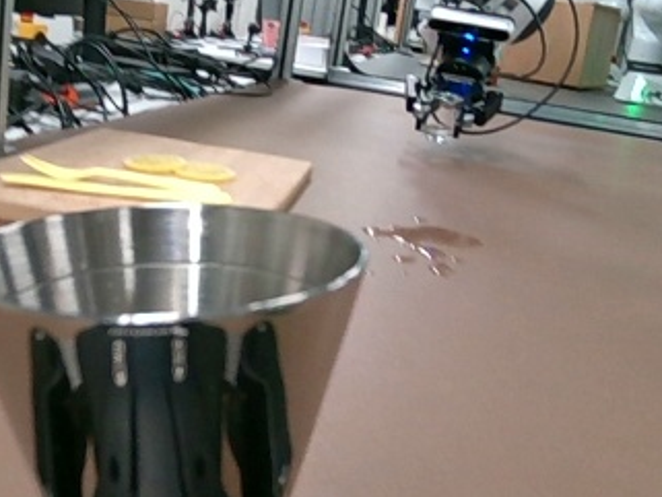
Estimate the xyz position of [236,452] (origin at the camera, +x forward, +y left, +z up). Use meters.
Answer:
(0.086, 0.010, -0.022)

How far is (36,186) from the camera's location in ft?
1.898

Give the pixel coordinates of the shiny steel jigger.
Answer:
(161, 326)

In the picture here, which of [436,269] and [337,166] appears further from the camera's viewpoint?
[337,166]

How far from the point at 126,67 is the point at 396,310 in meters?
1.094

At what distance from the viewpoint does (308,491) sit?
12.12 inches

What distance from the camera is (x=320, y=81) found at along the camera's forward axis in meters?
2.333

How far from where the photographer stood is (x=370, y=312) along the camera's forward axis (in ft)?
1.638

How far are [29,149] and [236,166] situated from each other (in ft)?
0.664

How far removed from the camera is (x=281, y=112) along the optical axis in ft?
4.402

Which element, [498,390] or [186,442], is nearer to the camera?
[186,442]

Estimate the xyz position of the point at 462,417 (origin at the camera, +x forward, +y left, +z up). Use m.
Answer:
(0.389, -0.061, -0.079)

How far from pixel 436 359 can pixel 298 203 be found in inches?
12.63

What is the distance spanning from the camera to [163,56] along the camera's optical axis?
1.567m

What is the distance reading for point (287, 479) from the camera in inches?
3.76

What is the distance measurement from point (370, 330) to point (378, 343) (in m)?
0.016

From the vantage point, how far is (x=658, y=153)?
1552mm

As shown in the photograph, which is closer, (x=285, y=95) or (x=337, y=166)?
(x=337, y=166)
